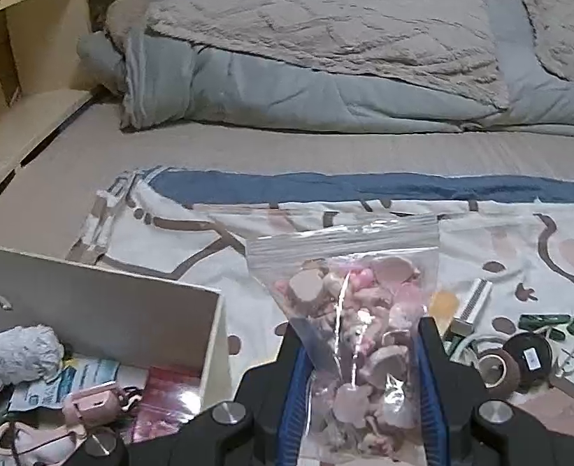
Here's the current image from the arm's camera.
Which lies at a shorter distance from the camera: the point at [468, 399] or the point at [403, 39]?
point at [468, 399]
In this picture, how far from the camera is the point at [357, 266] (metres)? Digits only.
0.132
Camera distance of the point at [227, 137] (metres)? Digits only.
0.728
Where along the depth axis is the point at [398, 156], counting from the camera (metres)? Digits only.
0.665
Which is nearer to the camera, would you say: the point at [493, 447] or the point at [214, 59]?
point at [493, 447]
